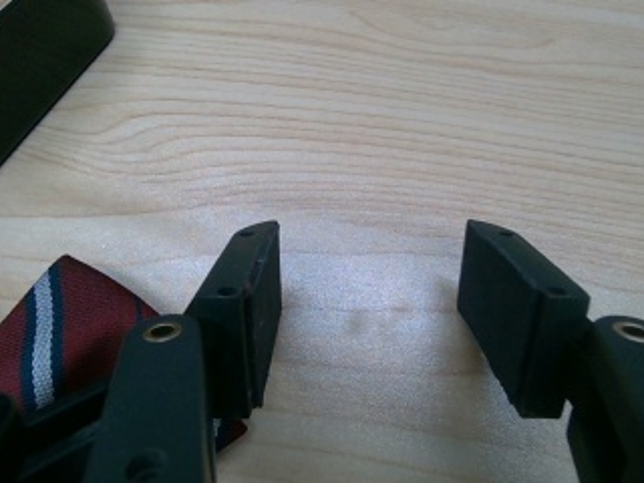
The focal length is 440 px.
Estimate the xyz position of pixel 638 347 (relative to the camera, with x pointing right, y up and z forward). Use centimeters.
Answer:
(4.5, -1.5, 6.0)

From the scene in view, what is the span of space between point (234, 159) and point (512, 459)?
107 mm

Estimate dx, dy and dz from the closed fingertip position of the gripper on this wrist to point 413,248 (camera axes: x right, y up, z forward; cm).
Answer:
(1.2, 0.5, 0.5)

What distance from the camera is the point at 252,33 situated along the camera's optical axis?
16.4cm

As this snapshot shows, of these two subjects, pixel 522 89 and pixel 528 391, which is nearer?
pixel 528 391

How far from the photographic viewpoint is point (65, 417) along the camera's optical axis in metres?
0.063

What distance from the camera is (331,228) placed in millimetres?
121

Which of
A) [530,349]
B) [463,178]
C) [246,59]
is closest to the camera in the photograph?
[530,349]

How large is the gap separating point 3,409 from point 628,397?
78 mm

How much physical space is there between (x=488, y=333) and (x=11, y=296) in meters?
0.116

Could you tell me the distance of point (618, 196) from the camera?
124mm

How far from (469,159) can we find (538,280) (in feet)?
0.231

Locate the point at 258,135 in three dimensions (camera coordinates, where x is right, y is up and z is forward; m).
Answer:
(-0.020, 0.033, 0.138)

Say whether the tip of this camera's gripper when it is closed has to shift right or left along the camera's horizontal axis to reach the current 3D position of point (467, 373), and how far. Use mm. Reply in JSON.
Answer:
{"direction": "right", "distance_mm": 22}

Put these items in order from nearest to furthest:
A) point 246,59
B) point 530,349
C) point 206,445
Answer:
1. point 206,445
2. point 530,349
3. point 246,59

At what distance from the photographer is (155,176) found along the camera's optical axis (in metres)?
0.132

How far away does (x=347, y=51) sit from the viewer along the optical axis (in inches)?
6.19

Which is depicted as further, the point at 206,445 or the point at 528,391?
the point at 528,391

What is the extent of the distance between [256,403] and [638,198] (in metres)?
0.121

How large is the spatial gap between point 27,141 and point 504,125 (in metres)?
0.151

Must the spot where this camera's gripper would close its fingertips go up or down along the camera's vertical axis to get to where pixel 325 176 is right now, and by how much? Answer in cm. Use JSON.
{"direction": "up", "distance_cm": 2.6}

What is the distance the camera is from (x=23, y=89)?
0.437 feet

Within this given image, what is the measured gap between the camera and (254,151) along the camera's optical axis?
0.135 metres

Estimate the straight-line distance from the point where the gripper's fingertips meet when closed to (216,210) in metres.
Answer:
0.047

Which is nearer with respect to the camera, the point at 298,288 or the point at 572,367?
the point at 572,367

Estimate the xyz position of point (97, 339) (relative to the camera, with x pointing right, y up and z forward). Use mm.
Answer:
(-47, -20, 93)

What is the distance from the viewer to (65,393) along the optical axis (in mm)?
88
